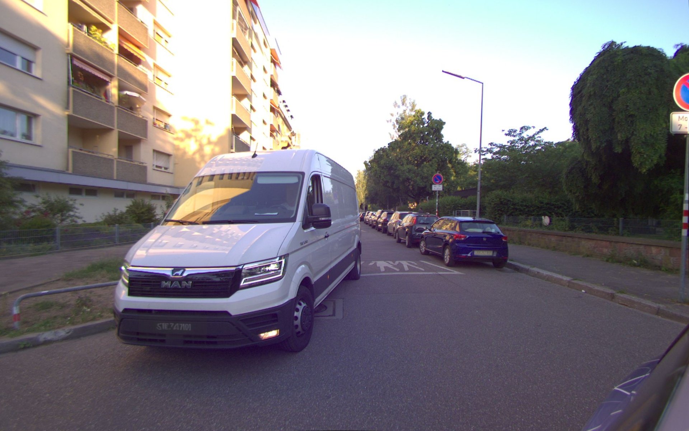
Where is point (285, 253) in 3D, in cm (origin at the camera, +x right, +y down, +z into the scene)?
(-57, 42, 376)

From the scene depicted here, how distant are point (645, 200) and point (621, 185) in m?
1.23

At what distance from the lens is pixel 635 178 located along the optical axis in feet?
37.1

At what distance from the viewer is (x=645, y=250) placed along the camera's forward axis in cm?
918

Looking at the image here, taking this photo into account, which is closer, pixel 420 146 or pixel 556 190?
pixel 556 190

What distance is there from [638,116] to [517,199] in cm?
1091

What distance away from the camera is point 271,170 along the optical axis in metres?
4.73

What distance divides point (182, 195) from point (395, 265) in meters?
6.76

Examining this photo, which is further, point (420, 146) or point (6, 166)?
point (420, 146)

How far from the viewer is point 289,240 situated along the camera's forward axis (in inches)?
149

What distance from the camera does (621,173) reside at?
1150 cm

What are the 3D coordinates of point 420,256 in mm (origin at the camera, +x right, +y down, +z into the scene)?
(2696, 1457, 11868)

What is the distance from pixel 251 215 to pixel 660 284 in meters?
7.92

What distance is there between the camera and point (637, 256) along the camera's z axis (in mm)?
9379

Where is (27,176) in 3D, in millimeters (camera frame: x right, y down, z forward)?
(-12211, -1297, 13919)

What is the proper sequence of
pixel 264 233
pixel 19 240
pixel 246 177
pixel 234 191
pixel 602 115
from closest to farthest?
pixel 264 233
pixel 246 177
pixel 234 191
pixel 602 115
pixel 19 240

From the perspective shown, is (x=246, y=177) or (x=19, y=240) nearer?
(x=246, y=177)

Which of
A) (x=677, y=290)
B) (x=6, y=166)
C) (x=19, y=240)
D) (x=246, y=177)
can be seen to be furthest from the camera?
(x=6, y=166)

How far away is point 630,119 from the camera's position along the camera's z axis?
8396mm

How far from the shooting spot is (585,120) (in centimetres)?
931

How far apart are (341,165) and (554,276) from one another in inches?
223

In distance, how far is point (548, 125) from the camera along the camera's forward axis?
57.4 feet

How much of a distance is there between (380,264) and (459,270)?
7.06 feet
